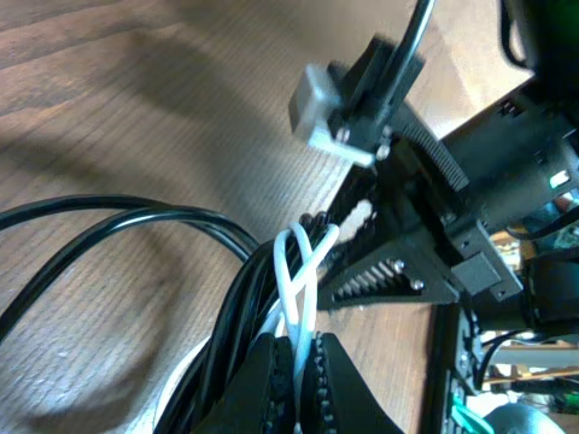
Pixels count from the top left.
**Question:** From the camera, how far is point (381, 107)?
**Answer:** Looks like 14.8 cm.

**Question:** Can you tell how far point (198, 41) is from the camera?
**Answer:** Maybe 25.5 cm.

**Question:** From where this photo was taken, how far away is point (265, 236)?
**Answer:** I'd estimate 26.3 cm.

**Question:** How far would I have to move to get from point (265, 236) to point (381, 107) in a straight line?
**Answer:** It comes to 13.7 cm.

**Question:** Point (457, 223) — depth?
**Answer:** Estimated at 16.1 cm.

